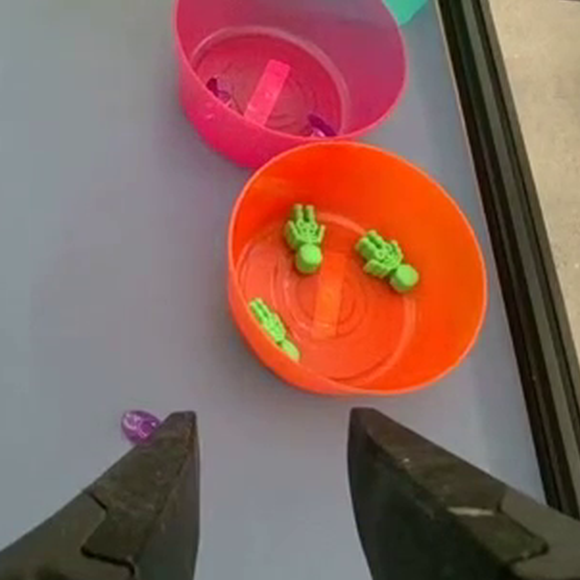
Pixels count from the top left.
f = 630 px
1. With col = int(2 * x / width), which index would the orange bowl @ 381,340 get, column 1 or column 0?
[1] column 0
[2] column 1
2
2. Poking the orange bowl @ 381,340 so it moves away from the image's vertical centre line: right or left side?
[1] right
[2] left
2
